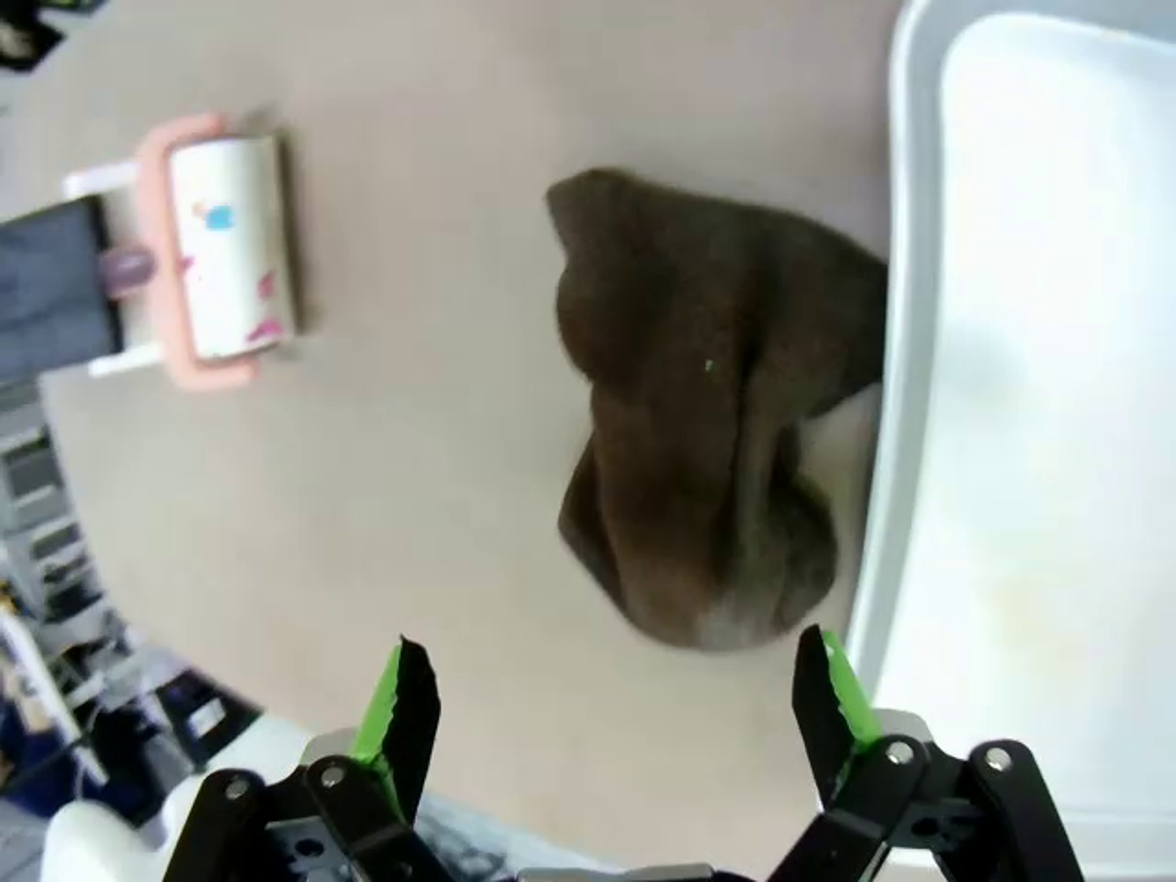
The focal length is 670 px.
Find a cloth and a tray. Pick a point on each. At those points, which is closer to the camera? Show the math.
Cloth: at (717, 462), depth ≈ 21.6 cm
Tray: at (1029, 368), depth ≈ 18.9 cm
Depths: 18.9 < 21.6
Closer to the camera: tray
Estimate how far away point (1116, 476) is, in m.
0.184
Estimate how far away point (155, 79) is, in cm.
32.2
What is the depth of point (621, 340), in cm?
21.9
